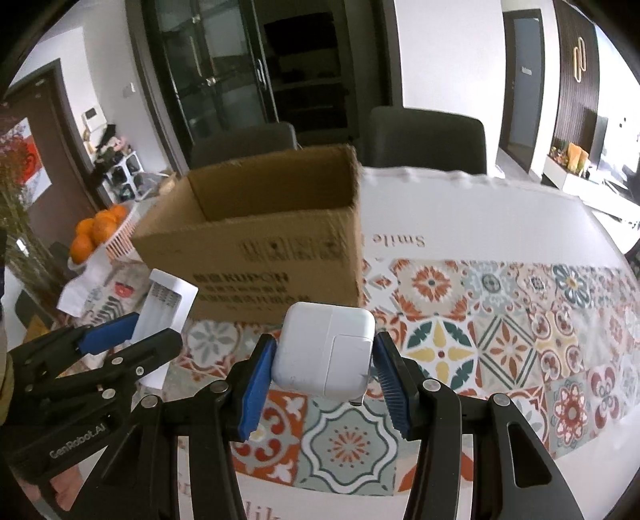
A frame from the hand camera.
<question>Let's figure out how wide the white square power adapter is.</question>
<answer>43 millimeters</answer>
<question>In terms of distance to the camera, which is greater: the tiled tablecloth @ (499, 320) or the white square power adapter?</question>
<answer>the tiled tablecloth</answer>
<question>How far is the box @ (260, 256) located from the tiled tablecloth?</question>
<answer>283 millimeters</answer>
